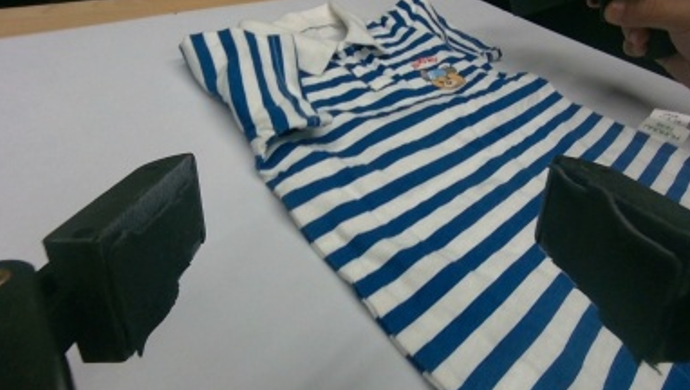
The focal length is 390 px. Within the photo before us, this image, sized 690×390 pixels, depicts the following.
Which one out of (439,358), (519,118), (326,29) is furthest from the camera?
(326,29)

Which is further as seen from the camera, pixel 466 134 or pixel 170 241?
pixel 466 134

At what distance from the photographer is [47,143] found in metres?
0.202

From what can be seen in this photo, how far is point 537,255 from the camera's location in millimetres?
207

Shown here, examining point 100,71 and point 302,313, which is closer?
point 302,313

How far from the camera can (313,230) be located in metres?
0.190

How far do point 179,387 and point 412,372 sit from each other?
8.4 cm

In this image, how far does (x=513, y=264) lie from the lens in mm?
199

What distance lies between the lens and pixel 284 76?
0.276 metres

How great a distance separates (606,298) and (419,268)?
0.109 meters

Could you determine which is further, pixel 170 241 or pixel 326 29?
pixel 326 29

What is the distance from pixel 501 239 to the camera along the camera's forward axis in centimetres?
21.1

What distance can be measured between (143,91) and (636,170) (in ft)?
1.145

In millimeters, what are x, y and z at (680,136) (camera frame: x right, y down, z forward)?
(274, -48, 318)

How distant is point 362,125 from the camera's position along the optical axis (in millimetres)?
250

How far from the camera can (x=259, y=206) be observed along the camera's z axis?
198 millimetres

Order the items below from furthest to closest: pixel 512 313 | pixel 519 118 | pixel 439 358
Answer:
pixel 519 118, pixel 512 313, pixel 439 358

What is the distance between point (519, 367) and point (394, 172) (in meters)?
0.114

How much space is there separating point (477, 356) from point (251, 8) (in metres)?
0.359

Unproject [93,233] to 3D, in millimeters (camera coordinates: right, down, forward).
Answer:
(-39, 6, 60)

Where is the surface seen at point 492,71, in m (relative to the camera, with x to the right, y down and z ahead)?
(0.138, -0.116, 0.366)

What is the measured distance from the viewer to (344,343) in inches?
6.12
